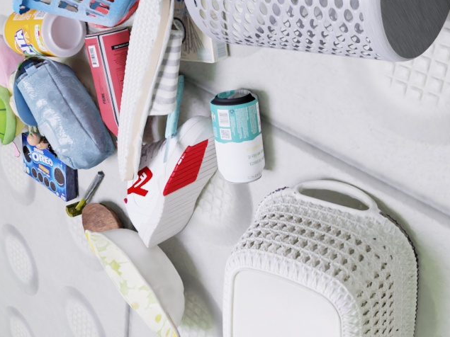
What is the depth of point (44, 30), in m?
0.976
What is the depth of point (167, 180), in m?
0.818
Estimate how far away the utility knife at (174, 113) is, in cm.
79.6
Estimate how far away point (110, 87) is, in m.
0.882
